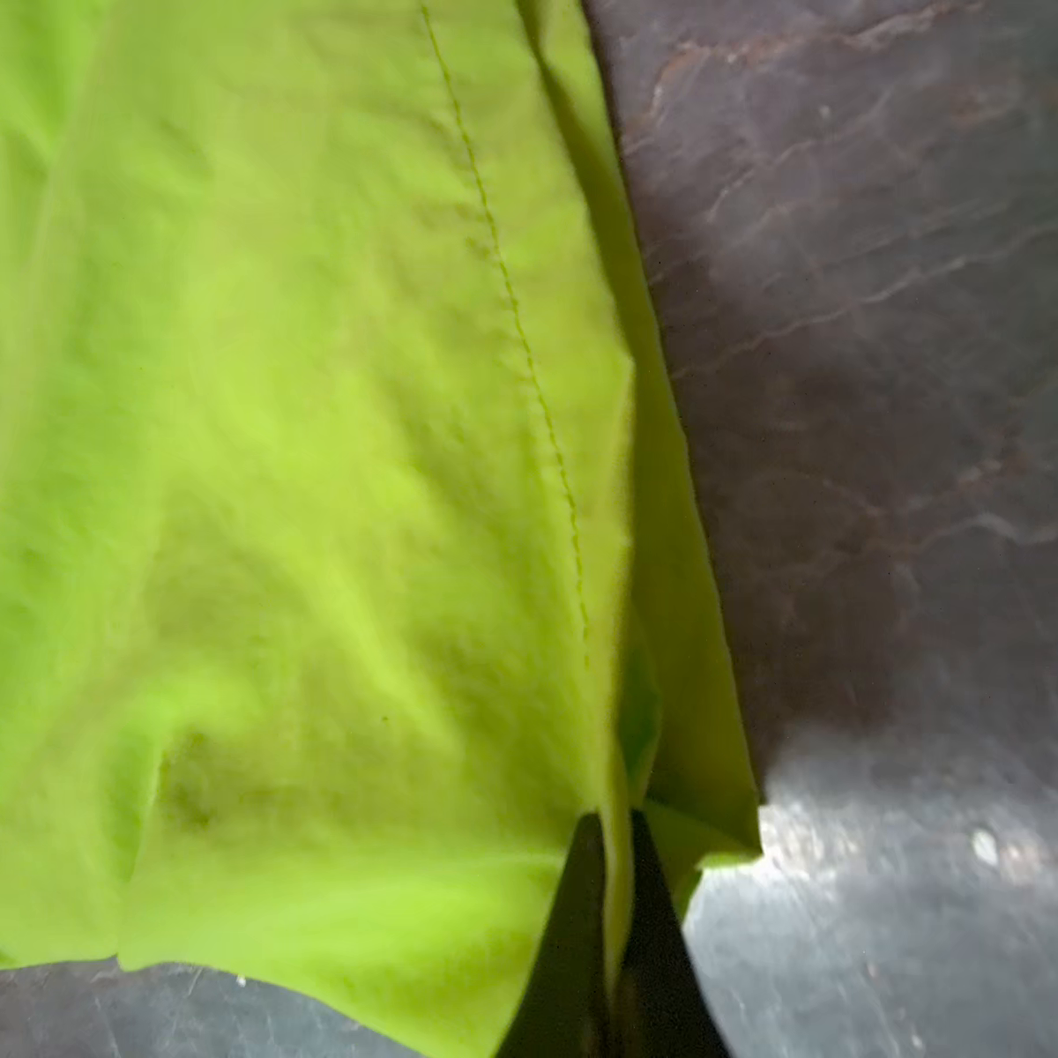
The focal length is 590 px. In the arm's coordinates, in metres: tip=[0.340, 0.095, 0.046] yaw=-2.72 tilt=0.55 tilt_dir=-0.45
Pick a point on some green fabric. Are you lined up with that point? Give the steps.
Green fabric: pixel (244, 604)
Spot straight below the gripper: (635, 790)
Offset right in the image ≈ -0.089 m
Offset up in the image ≈ 0.030 m
Image right, in the arm's axes = (cos(yaw), sin(yaw)) = (cos(-2.72), sin(-2.72)) = (-0.912, -0.409)
Image up, in the arm's axes = (-sin(yaw), cos(yaw)) = (0.409, -0.912)
Move = offset right × image right + offset up × image up = -0.089 × (-0.912, -0.409) + 0.030 × (0.409, -0.912) = (0.093, 0.009) m
Target = tip + move = (0.340, 0.095) + (0.093, 0.009) = (0.433, 0.104) m
Distance to move = √(0.093² + 0.009²) = 0.093 m
Lined up (within 0.02 m)? 0.093 ≥ 0.02, so no
